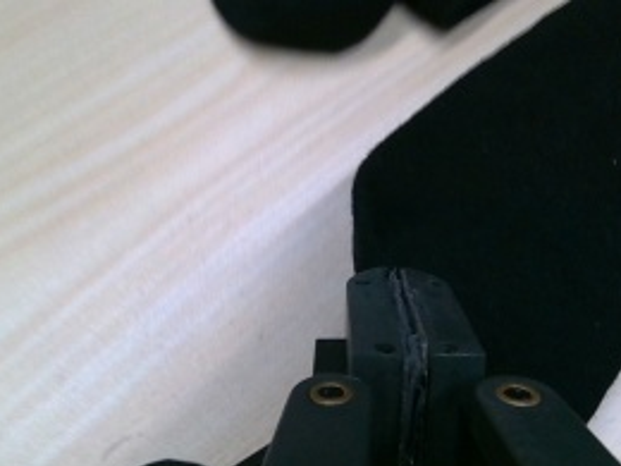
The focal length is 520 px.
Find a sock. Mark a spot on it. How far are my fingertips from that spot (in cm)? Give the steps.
Where the fingertips would meet: pixel (393, 321), depth: about 11.4 cm
Sock: pixel (309, 25), depth: about 20.5 cm
Forward = object depth - fingertip depth = 20.5 - 11.4 = 9.1 cm
Right of the fingertips: about -2.5 cm
Down from the fingertips: about -11.1 cm
Straight-line distance = sqrt(forward^2 + right^2 + down^2) = sqrt(9.1^2 + (-2.5)^2 + (-11.1)^2) = 14.6 cm
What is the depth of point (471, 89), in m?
0.191
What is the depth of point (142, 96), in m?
0.186
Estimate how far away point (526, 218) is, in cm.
17.4
